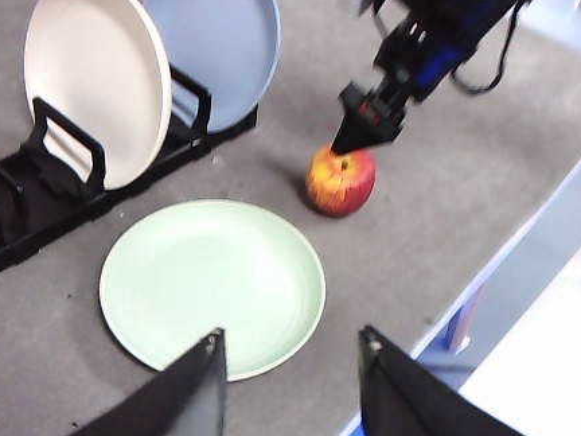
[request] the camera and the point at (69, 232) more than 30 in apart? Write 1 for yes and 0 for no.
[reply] 0
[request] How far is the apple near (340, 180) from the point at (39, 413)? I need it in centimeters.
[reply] ~34.0 cm
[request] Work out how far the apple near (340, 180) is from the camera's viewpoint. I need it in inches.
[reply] Close to 24.3 in.
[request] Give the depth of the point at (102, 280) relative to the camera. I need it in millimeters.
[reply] I'd estimate 534 mm.
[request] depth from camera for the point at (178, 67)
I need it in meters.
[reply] Approximately 0.678 m.
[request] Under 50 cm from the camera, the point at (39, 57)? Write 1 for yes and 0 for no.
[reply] 0
